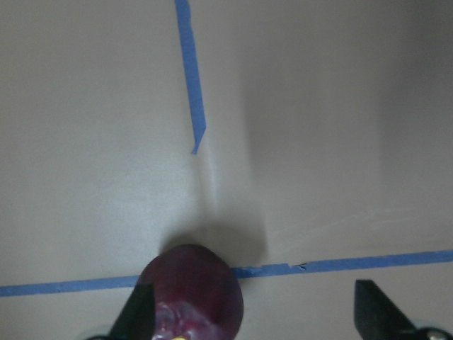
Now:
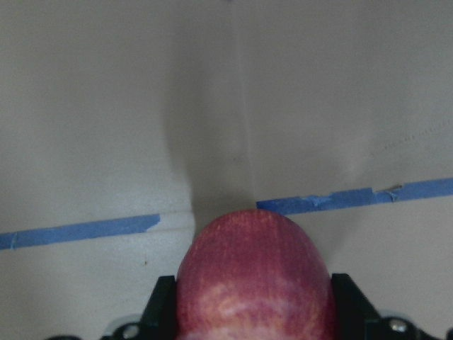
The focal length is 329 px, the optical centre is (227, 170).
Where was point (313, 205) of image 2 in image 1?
[251, 273]
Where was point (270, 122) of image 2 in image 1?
[221, 221]
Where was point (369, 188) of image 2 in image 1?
[286, 264]
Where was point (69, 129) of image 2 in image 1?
[100, 220]
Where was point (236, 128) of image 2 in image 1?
[200, 223]
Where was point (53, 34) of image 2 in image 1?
[96, 168]
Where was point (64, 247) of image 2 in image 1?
[90, 293]
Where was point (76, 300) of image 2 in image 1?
[95, 331]
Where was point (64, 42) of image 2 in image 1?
[102, 173]
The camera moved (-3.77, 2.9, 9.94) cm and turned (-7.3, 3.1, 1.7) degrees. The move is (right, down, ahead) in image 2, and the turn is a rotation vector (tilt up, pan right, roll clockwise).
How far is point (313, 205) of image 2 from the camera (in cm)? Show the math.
Match in image 1: (251, 273)
Lens distortion: small
With the camera's turn undone = (251, 273) rotated by (7.3, -3.1, -1.7) degrees = (235, 228)
Disparity in x = 235 - 313 = -78 px
Pixels from centre = 235 - 227 = 8 px
Depth = (focal length × move right - pixels from centre × move ahead) / disparity = (329 × (-3.77) - 8 × 9.94) / (-78) = (-1240.33 - 79.52) / (-78) = -1319.85 / (-78) = 16.9 cm
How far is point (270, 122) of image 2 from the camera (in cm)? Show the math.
Match in image 1: (221, 221)
Lens distortion: small
With the camera's turn undone = (221, 221) rotated by (7.3, -3.1, -1.7) degrees = (204, 179)
Disparity in x = 204 - 270 = -66 px
Pixels from centre = 204 - 227 = -23 px
Depth = (focal length × move right - pixels from centre × move ahead) / disparity = (329 × (-3.77) - (-23) × 9.94) / (-66) = (-1240.33 - (-228.62)) / (-66) = -1011.71 / (-66) = 15.3 cm
